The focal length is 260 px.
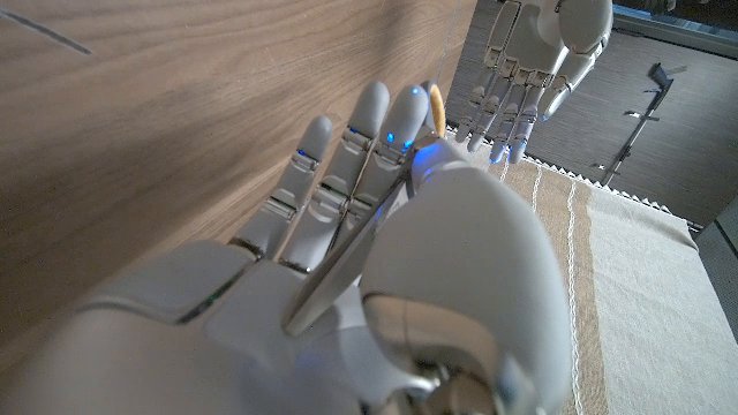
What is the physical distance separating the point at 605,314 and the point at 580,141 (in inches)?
55.64

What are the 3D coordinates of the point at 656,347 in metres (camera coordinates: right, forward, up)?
(0.585, 0.530, -0.251)

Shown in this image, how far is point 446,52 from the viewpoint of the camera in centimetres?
61.8

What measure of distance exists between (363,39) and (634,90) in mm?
1939

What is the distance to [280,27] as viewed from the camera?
0.187 metres

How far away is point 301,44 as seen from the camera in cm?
21.1

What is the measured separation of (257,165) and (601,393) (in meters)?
0.657

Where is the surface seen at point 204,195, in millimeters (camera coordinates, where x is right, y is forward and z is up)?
(-123, 187, 14)

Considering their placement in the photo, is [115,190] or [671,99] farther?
[671,99]

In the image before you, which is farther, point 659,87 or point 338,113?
point 659,87

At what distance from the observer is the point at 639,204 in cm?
84.1

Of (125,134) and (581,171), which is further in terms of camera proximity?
(581,171)

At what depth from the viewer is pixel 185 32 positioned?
137 millimetres

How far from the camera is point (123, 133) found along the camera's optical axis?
0.131m

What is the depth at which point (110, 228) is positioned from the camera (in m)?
0.142

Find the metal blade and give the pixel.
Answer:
(347, 259)

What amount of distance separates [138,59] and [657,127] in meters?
2.189

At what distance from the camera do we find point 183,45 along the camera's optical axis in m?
0.139
